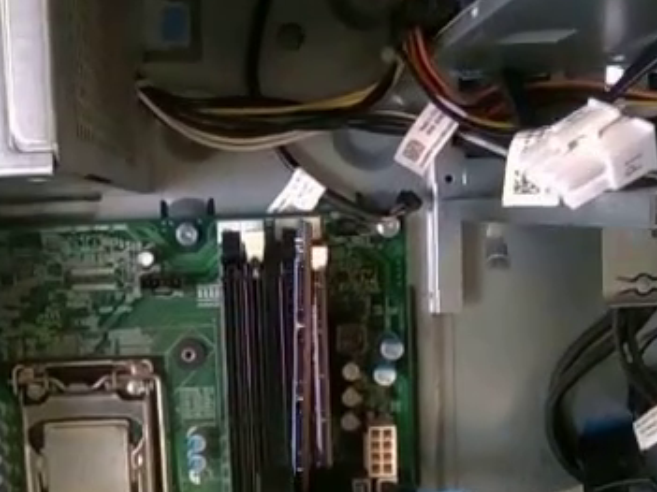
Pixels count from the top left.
**Kindly provide the distance between pixel (584,292) and the processor socket @ (92,466). Report lengths in centimeters.**
About 19.9 cm, straight-line.

**Which is closer to where the photo was taken from, the processor socket @ (92,466) or pixel (575,391)?**
Going with the processor socket @ (92,466).

**I'd like the distance from the camera to pixel (77,489). Report lengths in centimeters.**
I'd say 25.6 cm.

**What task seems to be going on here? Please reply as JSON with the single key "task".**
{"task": "assembling or servicing a desktop computer"}

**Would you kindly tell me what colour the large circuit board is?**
The large circuit board is green.

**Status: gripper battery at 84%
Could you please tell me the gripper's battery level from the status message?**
The gripper's battery level is 84%.

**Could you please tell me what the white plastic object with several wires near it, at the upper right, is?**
It looks like a white plastic cable connector.

**Tell which is farther away: pixel (584,292) or pixel (150,264).**
Pixel (584,292) is deeper.

